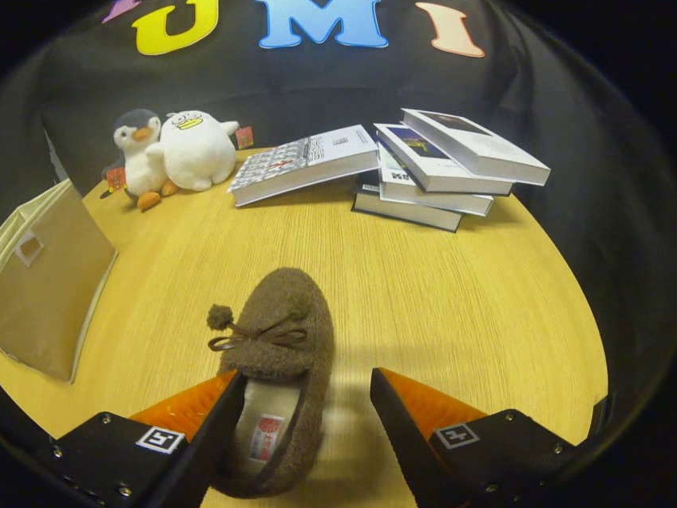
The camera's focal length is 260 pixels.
Question: Checking: how far is the bench @ (443,296) from my camera right now? Tell me briefly.
Answer: About 11.0 inches from the camera.

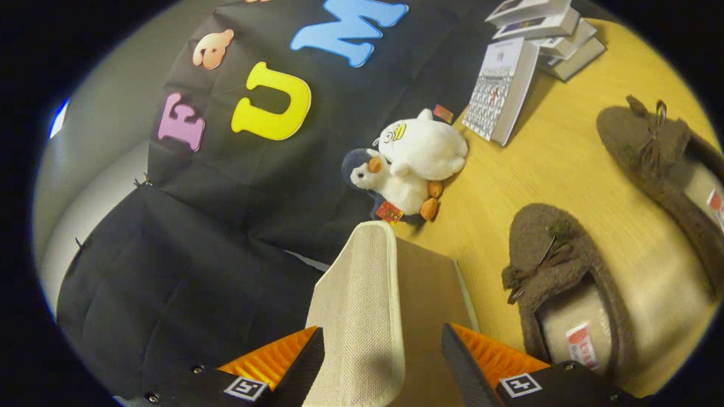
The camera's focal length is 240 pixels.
Question: Checking: how far is the surface at (502,397) from my camera right now? Tell me briefly.
Answer: About 1.8 inches from the camera.

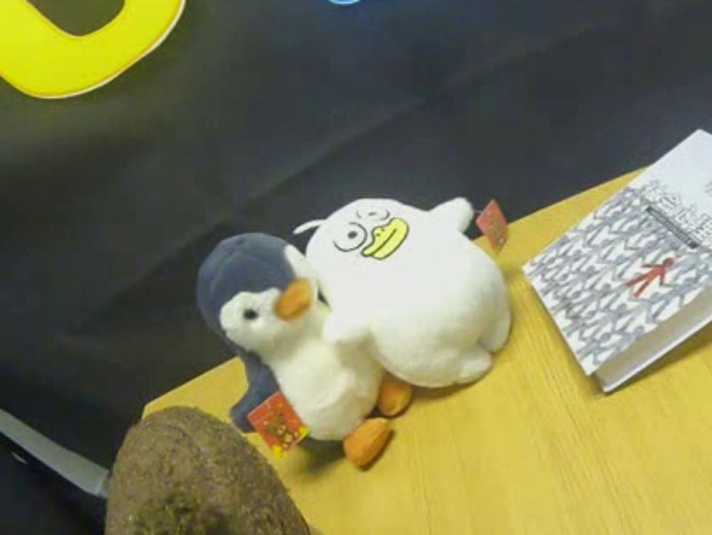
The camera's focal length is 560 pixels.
Question: Checking: how far is the surface at (619,226) from my camera right now? Tell me briefly.
Answer: About 18.6 inches from the camera.

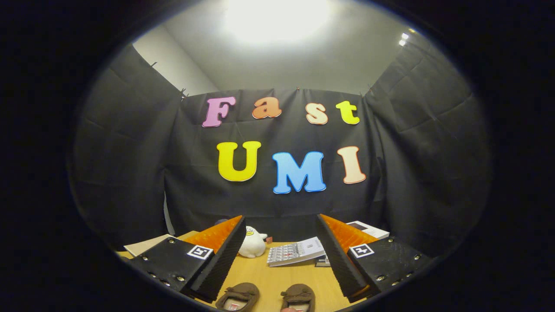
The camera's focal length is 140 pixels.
Question: Checking: how far is the white box @ (367,229) from my camera right now? Tell me briefly.
Answer: About 18.8 inches from the camera.

